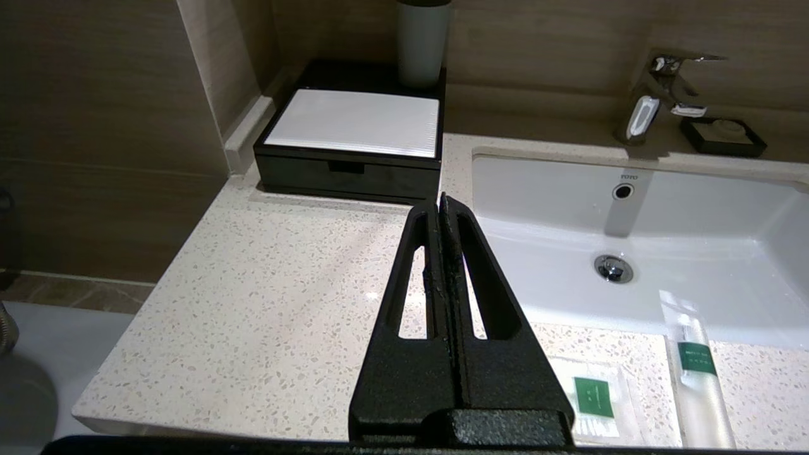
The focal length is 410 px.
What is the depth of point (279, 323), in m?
0.375
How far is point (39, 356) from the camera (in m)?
0.583
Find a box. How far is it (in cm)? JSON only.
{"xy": [350, 146], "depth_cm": 46.7}
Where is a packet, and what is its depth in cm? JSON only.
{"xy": [595, 398], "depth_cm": 32.8}
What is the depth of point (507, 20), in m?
0.593
